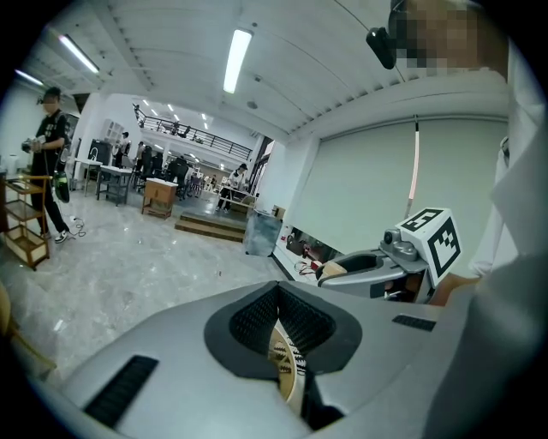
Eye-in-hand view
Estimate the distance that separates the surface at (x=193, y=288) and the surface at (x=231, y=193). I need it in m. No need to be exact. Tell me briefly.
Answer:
As the crow flies, the surface at (x=193, y=288) to the surface at (x=231, y=193) is 2.7 m.
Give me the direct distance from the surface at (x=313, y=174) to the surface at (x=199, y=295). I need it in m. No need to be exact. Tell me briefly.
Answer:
The distance separating the surface at (x=313, y=174) and the surface at (x=199, y=295) is roughly 2.4 m.
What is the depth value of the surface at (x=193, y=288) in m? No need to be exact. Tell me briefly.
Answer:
The surface at (x=193, y=288) has a depth from the camera of 1.1 m.
